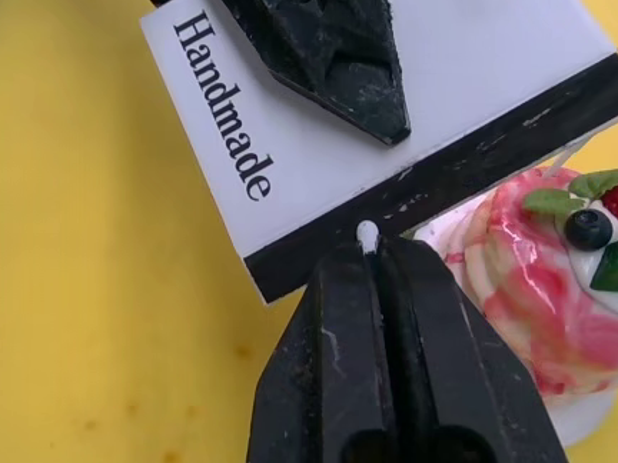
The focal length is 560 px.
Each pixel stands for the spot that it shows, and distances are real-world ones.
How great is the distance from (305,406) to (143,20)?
106 millimetres

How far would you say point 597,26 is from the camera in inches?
4.10

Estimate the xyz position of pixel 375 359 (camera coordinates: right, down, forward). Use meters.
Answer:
(0.008, 0.015, 0.067)

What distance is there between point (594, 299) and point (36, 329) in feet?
0.612

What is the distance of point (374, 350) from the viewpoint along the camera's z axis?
2.67 inches

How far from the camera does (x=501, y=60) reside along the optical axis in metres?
0.107

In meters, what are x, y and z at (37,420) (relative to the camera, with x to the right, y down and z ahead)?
(-0.086, 0.060, 0.181)

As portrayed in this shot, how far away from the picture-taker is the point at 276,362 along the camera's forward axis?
7.1 cm

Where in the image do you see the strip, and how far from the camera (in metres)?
(468, 165), 0.107 metres

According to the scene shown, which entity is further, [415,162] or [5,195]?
[5,195]

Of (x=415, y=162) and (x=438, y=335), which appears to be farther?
(x=415, y=162)

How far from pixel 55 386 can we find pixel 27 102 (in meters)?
0.116

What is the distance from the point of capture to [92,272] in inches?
8.03

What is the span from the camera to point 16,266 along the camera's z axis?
0.649 feet

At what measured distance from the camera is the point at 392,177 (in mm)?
110

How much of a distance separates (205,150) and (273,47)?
0.089ft

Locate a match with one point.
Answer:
(368, 237)

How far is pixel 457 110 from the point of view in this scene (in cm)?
10.8

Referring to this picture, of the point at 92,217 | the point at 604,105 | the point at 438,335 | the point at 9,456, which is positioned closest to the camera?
the point at 438,335

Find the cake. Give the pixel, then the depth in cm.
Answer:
[554, 272], 18.4 cm
